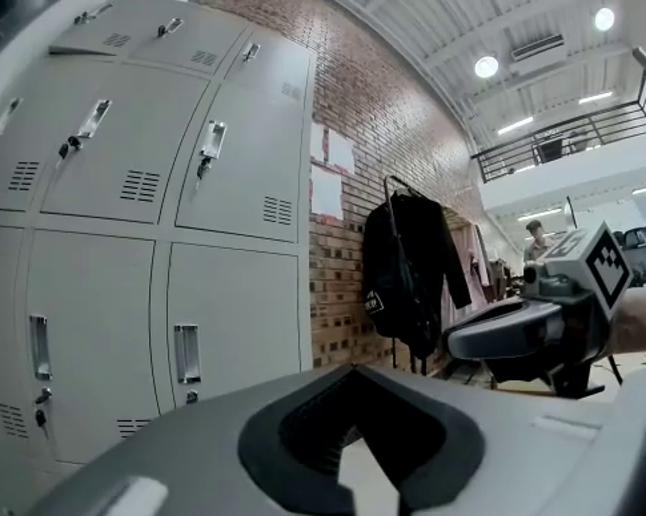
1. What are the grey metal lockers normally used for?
They are normally used for storing personal belongings securely.
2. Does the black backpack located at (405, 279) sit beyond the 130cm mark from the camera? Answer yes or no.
no
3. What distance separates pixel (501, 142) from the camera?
324.6cm
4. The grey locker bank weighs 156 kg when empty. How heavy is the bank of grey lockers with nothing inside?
The empty locker bank weighs 156 kg.
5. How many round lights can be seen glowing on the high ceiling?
There are two round lights glowing on the ceiling.
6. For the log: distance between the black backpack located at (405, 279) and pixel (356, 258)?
37.9cm
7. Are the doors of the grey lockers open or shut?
The locker doors are shut.
